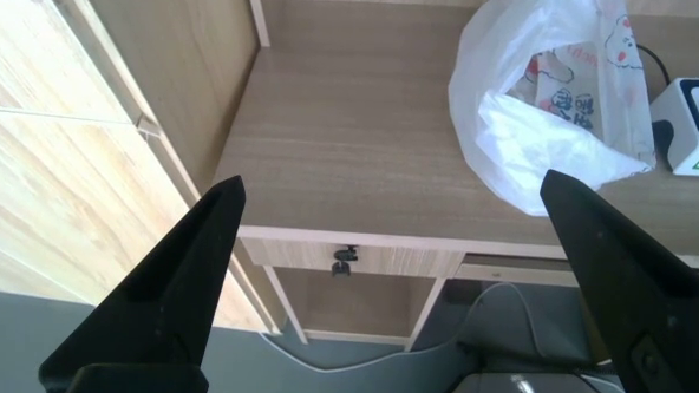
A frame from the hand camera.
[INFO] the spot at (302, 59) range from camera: 62.6 centimeters
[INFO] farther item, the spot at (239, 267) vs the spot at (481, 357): the spot at (481, 357)
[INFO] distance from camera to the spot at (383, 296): 102.0 centimeters
